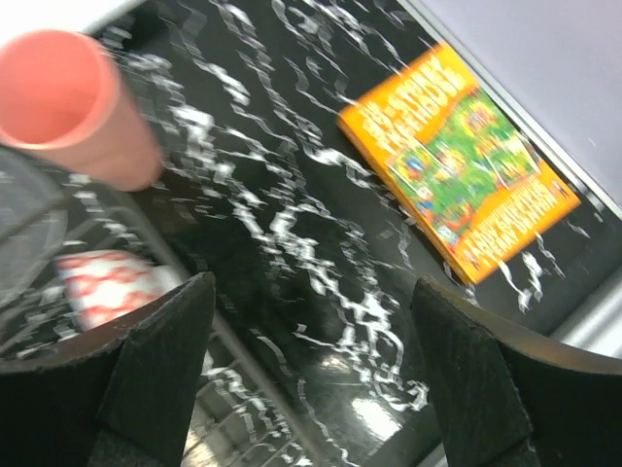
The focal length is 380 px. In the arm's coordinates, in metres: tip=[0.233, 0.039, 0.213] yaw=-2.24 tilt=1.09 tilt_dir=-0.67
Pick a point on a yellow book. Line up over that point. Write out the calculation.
Yellow book: at (471, 180)
Spot straight below the gripper: (314, 308)
Error right in the image ≈ 0.147 m
Error up in the image ≈ 0.114 m
Image right, in the arm's axes = (cos(yaw), sin(yaw)) = (cos(-2.24), sin(-2.24)) = (-0.620, -0.784)
Image up, in the arm's axes = (-sin(yaw), cos(yaw)) = (0.784, -0.620)
Move = error right × image right + error up × image up = 0.147 × (-0.620, -0.784) + 0.114 × (0.784, -0.620) = (-0.002, -0.186) m
Target = tip + move = (0.233, 0.039) + (-0.002, -0.186) = (0.231, -0.147) m
Length of the move = √((-0.002)² + (-0.186)²) = 0.186 m
Lined up already (within 0.02 m)? 0.186 ≥ 0.02, so no
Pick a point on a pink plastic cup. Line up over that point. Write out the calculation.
Pink plastic cup: at (68, 106)
Spot straight below the gripper: (314, 308)
Error right in the image ≈ -0.199 m
Error up in the image ≈ 0.159 m
Image right, in the arm's axes = (cos(yaw), sin(yaw)) = (cos(-2.24), sin(-2.24)) = (-0.620, -0.784)
Image up, in the arm's axes = (-sin(yaw), cos(yaw)) = (0.784, -0.620)
Move = error right × image right + error up × image up = -0.199 × (-0.620, -0.784) + 0.159 × (0.784, -0.620) = (0.248, 0.057) m
Target = tip + move = (0.233, 0.039) + (0.248, 0.057) = (0.481, 0.096) m
Length of the move = √(0.248² + 0.057²) = 0.254 m
Lined up already (within 0.02 m)? 0.254 ≥ 0.02, so no
